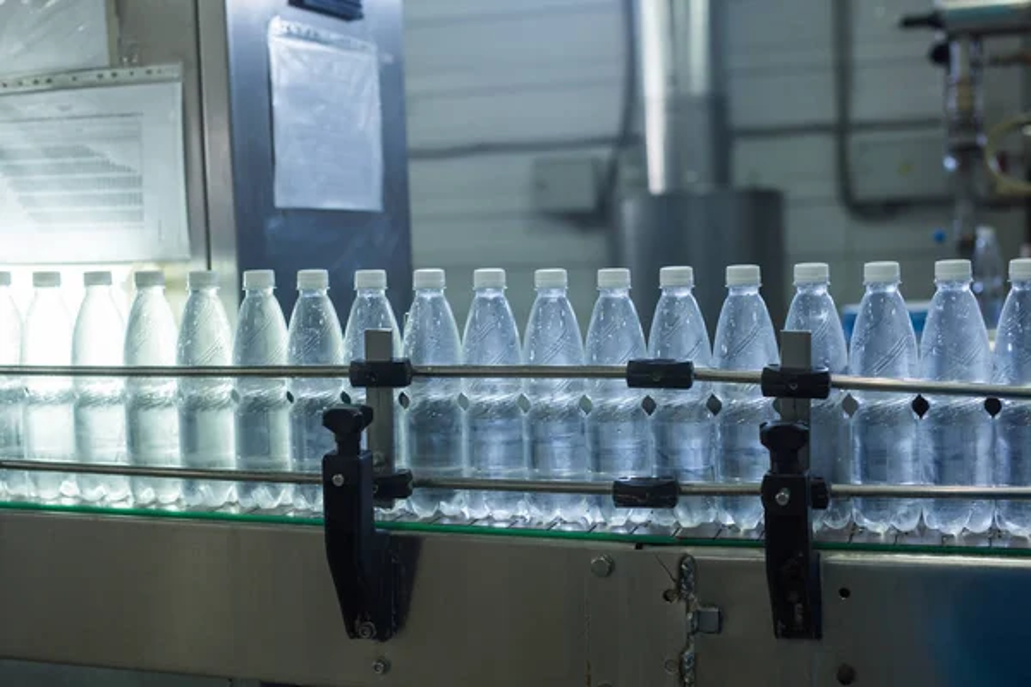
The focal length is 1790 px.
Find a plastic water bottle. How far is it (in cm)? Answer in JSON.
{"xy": [954, 414], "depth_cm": 151.2}
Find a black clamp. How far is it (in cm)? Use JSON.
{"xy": [358, 533], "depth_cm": 151.5}
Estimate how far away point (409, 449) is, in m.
1.652
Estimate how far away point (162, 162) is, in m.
1.915
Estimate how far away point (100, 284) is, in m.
1.805
